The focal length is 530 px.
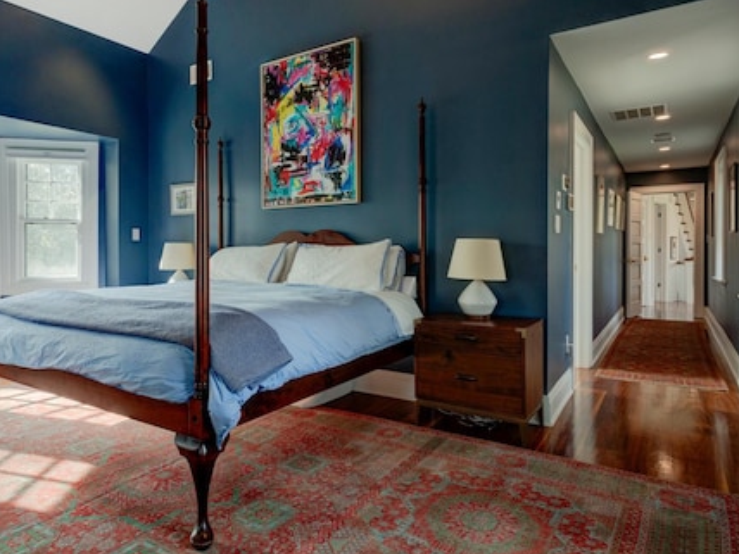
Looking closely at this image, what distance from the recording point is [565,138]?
3858 mm

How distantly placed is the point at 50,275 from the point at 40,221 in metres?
0.53

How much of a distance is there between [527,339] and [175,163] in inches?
151

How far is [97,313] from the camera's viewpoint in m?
2.26

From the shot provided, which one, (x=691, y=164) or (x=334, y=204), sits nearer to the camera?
(x=334, y=204)

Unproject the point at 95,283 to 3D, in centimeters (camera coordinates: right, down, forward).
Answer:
(-275, 7, 500)

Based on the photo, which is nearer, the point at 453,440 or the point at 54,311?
the point at 54,311

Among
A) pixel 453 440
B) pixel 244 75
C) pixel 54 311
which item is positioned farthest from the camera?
pixel 244 75

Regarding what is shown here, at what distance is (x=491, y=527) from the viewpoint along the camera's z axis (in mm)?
2074

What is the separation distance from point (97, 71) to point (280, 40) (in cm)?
191

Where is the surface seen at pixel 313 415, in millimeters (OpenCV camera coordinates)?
(-364, 859, 3317)

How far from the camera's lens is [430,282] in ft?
12.4

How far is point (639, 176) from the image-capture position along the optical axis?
8.78 m

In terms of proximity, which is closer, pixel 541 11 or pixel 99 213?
pixel 541 11

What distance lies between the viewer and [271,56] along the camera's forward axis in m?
4.38

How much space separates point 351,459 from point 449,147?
84.4 inches

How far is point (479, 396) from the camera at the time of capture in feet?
10.1

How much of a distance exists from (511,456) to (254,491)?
1.30 metres

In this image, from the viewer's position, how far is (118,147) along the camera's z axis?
496 cm

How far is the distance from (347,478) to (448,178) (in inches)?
83.2

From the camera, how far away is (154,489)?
2203mm

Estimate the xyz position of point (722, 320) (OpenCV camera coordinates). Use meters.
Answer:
(3.51, 0.42, 5.88)

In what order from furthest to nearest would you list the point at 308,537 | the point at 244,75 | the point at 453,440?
the point at 244,75, the point at 453,440, the point at 308,537
